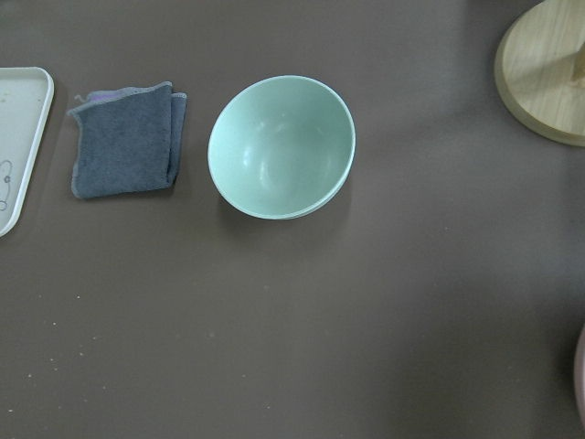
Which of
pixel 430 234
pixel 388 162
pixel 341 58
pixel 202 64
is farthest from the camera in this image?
pixel 202 64

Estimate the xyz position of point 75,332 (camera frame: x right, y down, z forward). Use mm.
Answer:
(-227, 119, 439)

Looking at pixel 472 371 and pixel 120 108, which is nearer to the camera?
pixel 472 371

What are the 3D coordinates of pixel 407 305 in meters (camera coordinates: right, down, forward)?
(0.097, 0.074, 0.362)

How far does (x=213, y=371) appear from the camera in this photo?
1.284 ft

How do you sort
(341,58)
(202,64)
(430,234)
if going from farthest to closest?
(202,64)
(341,58)
(430,234)

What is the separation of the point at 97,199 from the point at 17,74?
229mm

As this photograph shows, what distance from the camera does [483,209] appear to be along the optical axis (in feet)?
1.199

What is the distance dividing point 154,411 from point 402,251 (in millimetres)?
274

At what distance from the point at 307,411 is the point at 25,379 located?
30.4cm

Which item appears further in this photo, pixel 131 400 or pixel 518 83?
pixel 131 400

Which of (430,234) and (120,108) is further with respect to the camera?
(120,108)

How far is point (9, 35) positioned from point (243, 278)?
0.493m

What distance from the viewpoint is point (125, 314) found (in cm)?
42.9

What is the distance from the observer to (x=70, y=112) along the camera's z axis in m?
0.508

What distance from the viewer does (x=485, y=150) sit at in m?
0.377

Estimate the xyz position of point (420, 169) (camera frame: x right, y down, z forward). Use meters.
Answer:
(0.116, -0.045, 0.388)

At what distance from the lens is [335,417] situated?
1.166ft

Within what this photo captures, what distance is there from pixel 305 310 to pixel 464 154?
0.661ft

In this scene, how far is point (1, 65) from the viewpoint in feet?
1.856

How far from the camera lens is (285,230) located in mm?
407

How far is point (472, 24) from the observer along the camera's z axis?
410 mm

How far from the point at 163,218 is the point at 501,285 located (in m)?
0.328
